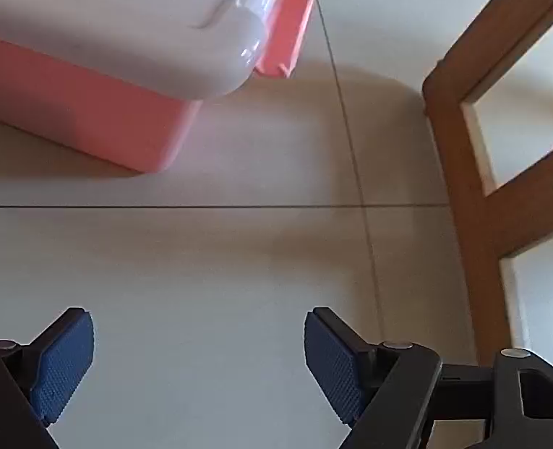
> Is point (294, 131) at less than 200 millimeters from the camera? True or false?
False.
> How much distance separates the camera from point (75, 270), in millimeters? Roughly is fine.
335 millimeters.
> What depth would a depth sensor at the camera report for point (506, 371), in millimeters? Roughly is fine.
85 millimeters.
> From the camera, how far is point (56, 8), in millimeters? Roughly is fine.
208 millimeters.
> Range to point (511, 92), in millimeters? Roughly is fine.
520 millimeters.
> Next, the distance between point (56, 8) and point (506, 371). Report lengths in millimeters. Roughly is fine.
218 millimeters.
> What's the length of the vector from point (180, 353) to point (511, 92), in millimeters? Roughly is fine.
421 millimeters.
> How far is point (180, 353) from where the picture was taken, in millimeters? Roughly is fine.
338 millimeters.
